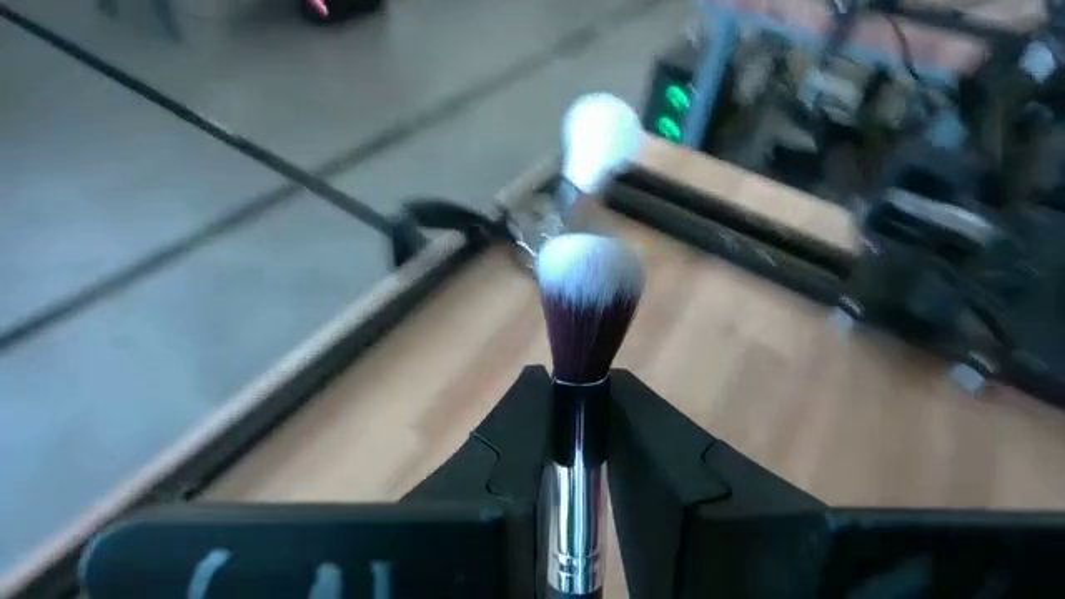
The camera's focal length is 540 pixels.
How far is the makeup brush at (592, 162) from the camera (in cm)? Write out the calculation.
Real span ≈ 5.3 cm
Endpoints: (562, 136), (611, 178)
Span in pixels = √((611 − 562)² + (178 − 136)²) = 65 px
Depth = focal length × real span ÷ span in pixels = 540 × 5.3 ÷ 65 = 44.0 cm
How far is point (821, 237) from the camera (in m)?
0.55
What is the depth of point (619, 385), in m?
0.10
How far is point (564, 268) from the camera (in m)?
0.09
